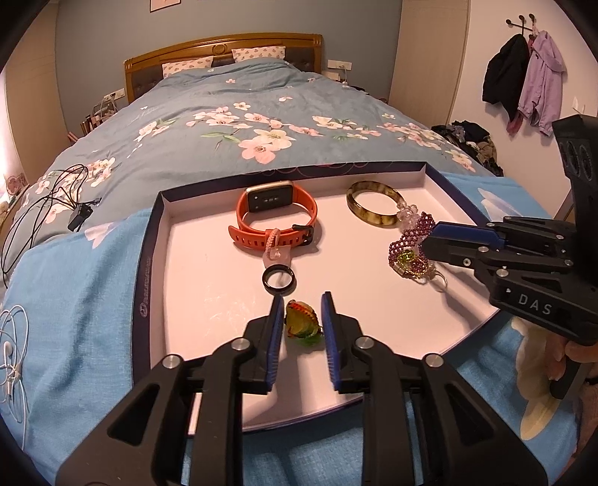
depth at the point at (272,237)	16 centimetres.
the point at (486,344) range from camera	12 centimetres.
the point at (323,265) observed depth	17 centimetres.
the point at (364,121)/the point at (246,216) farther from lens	The point at (364,121).
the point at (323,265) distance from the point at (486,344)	15 centimetres.
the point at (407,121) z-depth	80 centimetres.
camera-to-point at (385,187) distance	23 centimetres.
